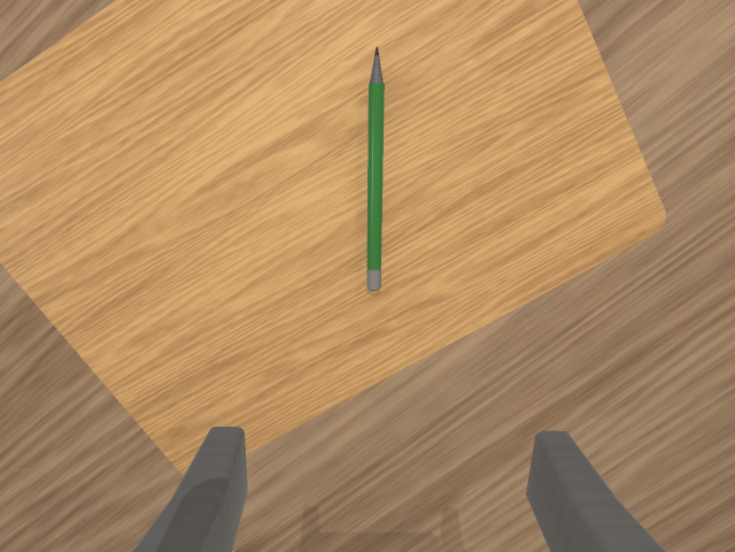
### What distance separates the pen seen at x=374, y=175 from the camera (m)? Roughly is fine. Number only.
0.28

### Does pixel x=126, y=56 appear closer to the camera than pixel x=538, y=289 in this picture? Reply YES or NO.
YES.

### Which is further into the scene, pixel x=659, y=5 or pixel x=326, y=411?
pixel x=326, y=411

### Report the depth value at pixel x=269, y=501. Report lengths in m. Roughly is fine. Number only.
0.35

